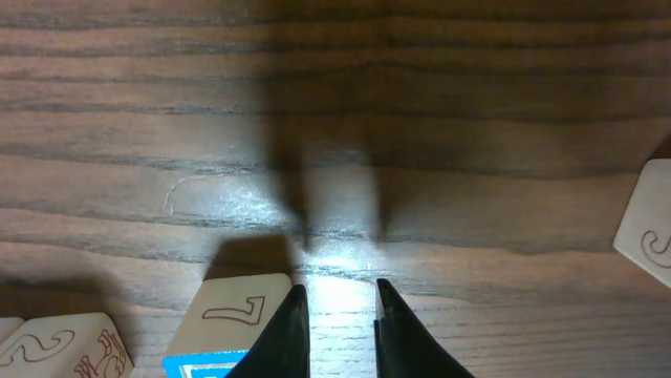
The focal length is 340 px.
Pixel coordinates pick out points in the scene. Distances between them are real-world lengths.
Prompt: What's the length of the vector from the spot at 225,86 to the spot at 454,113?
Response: 6.1 centimeters

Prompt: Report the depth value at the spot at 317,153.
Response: 9.6 centimeters

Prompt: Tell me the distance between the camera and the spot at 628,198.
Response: 10.2 centimeters

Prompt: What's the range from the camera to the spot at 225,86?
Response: 8.9 centimeters

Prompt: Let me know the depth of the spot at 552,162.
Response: 9.7 centimeters

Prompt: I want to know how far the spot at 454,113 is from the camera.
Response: 9.2 centimeters

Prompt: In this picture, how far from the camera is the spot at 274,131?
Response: 9.4 centimeters

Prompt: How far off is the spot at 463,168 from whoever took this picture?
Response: 9.8 centimeters

